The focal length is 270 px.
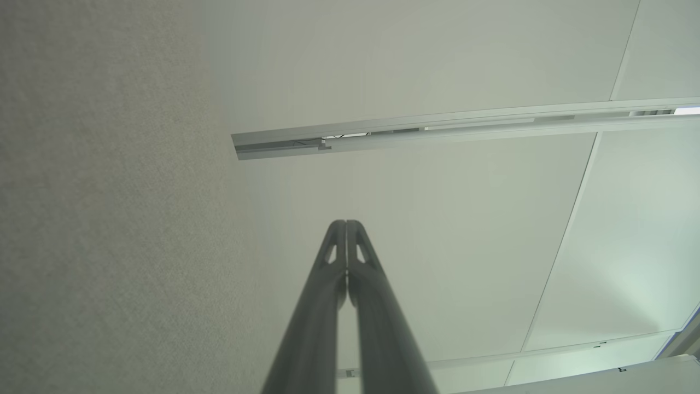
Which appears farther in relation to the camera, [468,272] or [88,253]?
[468,272]

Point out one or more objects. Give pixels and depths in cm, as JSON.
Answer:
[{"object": "metal rail", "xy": [437, 128], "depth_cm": 70.1}]

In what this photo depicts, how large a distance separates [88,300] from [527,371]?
1602mm

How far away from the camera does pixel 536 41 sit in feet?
2.01

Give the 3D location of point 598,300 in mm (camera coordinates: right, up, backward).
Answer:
(992, -374, -1037)

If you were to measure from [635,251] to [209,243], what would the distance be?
136.6 cm

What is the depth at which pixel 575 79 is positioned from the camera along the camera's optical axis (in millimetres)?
661

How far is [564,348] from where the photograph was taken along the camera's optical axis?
1.16m

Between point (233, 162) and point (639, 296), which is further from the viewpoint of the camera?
point (639, 296)

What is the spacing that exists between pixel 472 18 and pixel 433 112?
0.21 meters

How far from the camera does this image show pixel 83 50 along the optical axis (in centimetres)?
13.8

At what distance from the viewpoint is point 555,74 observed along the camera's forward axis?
651 millimetres

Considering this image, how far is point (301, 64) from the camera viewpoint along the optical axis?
602 millimetres

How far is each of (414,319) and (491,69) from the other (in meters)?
0.85

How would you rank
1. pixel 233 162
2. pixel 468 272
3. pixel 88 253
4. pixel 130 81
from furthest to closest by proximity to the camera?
1. pixel 468 272
2. pixel 233 162
3. pixel 130 81
4. pixel 88 253

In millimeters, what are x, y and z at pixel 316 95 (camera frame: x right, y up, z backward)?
(-84, 268, -635)

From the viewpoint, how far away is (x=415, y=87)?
0.64 m

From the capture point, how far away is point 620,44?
0.63m
